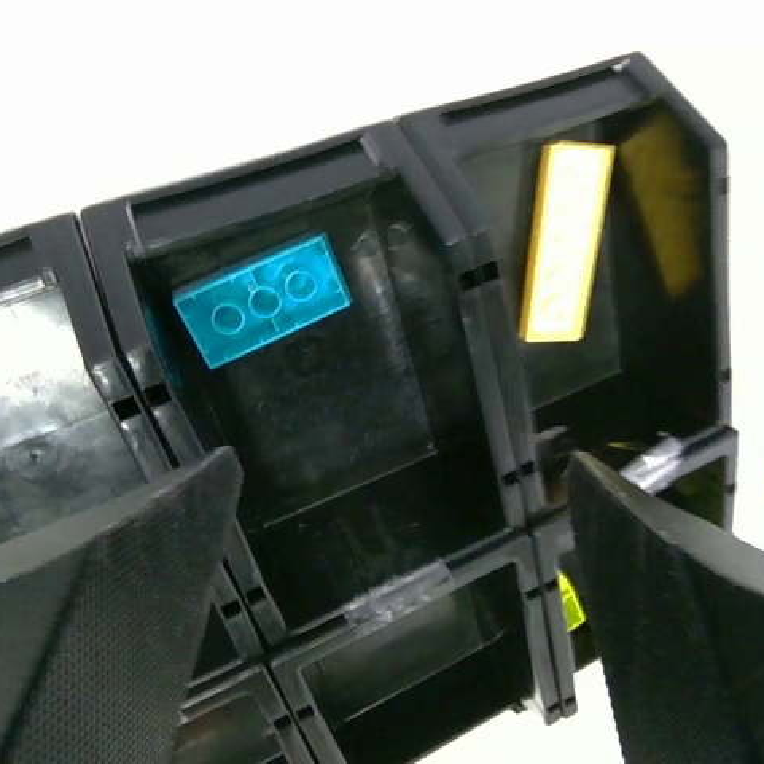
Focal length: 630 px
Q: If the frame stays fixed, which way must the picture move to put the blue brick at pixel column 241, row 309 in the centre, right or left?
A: Right.
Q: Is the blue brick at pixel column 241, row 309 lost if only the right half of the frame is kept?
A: Yes.
